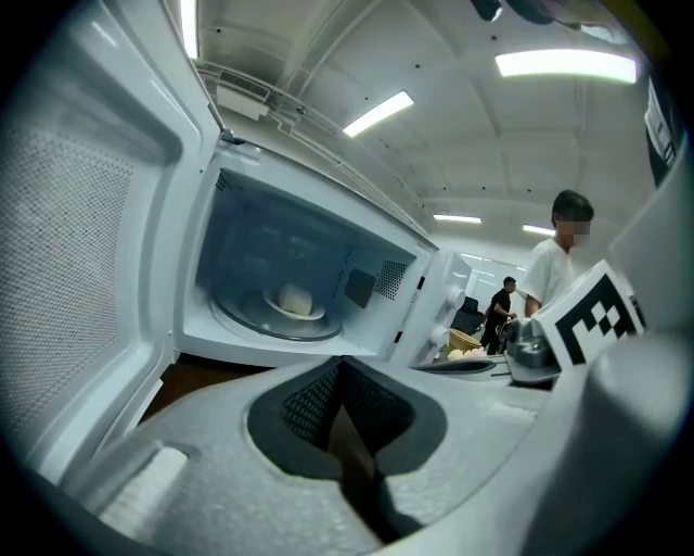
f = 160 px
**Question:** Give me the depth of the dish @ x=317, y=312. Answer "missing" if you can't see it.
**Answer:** Around 30.9 centimetres.

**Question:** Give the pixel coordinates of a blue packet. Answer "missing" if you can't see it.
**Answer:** missing

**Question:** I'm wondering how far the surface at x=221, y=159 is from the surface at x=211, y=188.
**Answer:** ~3.0 centimetres

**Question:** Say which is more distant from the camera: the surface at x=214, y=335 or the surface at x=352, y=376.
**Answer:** The surface at x=214, y=335 is further.

